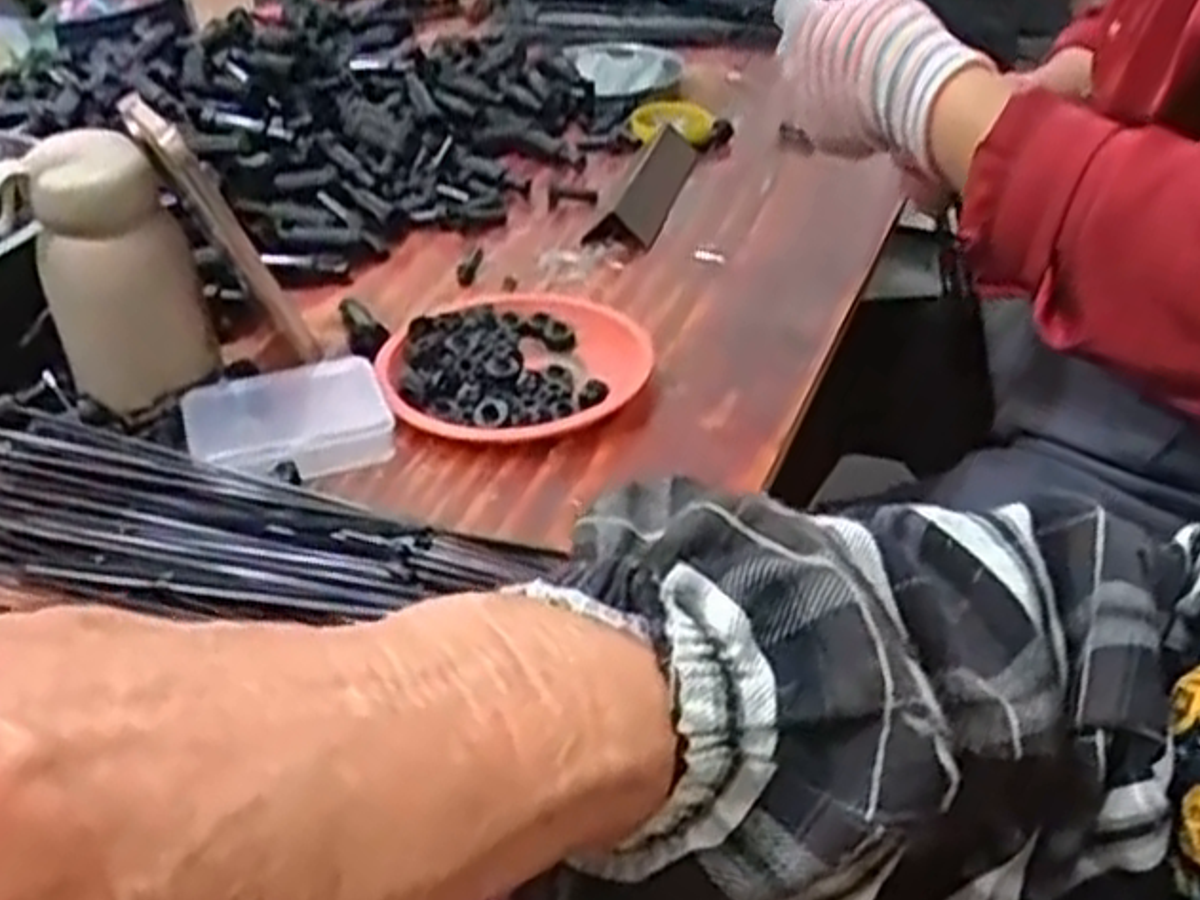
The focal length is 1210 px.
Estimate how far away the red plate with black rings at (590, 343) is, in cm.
69.8
